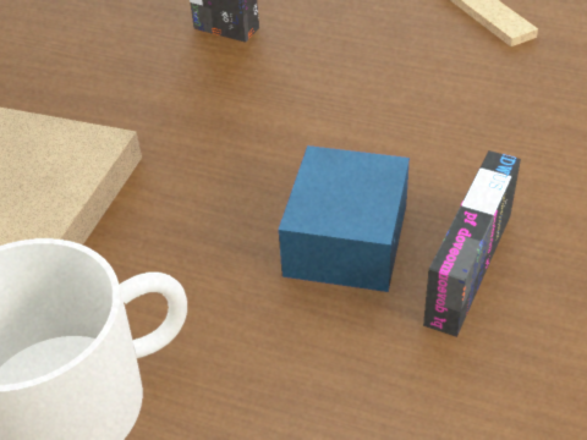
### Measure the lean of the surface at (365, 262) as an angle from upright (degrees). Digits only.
0

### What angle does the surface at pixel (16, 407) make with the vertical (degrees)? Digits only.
1

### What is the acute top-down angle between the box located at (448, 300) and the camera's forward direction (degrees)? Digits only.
29

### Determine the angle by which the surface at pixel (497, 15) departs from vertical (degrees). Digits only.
90

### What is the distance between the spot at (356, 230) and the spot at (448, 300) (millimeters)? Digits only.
67

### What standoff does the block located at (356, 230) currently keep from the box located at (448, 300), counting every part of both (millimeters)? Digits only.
28

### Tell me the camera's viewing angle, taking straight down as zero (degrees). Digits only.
46

